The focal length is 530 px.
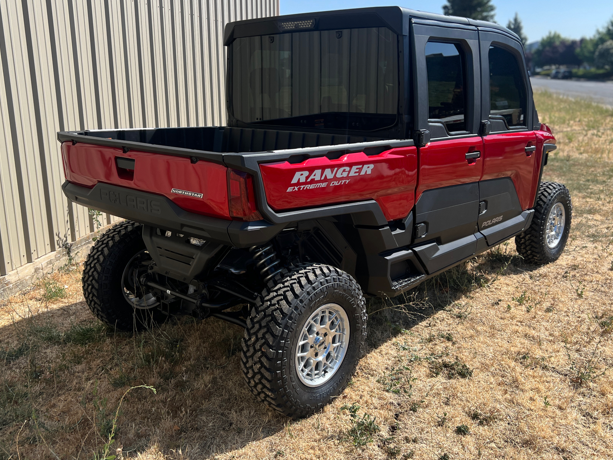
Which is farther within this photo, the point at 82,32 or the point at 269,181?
the point at 82,32

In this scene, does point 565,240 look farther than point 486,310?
Yes

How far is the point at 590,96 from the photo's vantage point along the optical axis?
30869 mm

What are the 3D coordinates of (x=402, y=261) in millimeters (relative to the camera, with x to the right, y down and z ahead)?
(668, 214, 3702)

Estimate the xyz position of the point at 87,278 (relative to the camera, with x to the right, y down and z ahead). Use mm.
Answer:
(-1582, 350, 3813)

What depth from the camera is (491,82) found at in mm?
4262

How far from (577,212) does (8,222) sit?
7062mm

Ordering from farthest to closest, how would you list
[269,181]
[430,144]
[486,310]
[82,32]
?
[82,32] > [486,310] > [430,144] > [269,181]

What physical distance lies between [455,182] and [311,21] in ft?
5.21

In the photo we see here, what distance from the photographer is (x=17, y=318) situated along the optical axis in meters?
4.36

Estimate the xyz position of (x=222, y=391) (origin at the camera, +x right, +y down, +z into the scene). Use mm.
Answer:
(-528, 1017, 3373)

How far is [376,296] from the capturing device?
3.77 m

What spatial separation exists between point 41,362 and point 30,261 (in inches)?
66.5

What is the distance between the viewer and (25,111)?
493 centimetres

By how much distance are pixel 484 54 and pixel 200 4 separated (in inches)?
205

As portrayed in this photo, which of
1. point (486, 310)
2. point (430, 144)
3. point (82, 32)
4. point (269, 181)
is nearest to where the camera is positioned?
point (269, 181)

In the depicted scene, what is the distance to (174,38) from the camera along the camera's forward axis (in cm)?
731

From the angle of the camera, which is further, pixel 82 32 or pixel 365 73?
pixel 82 32

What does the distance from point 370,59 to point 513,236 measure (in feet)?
7.64

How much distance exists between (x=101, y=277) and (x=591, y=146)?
41.2ft

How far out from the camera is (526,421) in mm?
3106

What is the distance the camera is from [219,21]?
8.39 meters

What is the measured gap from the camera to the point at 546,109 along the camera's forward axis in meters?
23.1
